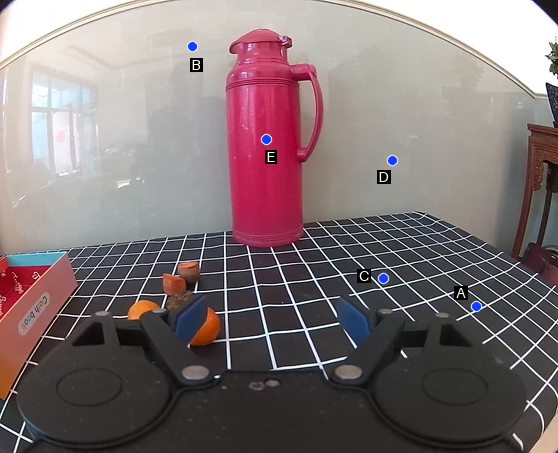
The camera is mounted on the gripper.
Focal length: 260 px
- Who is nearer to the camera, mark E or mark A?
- Mark A.
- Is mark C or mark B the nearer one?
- Mark C.
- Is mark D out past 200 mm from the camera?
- Yes.
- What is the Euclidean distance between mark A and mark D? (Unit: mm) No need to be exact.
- 418 mm.
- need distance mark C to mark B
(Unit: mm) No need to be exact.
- 543 mm.
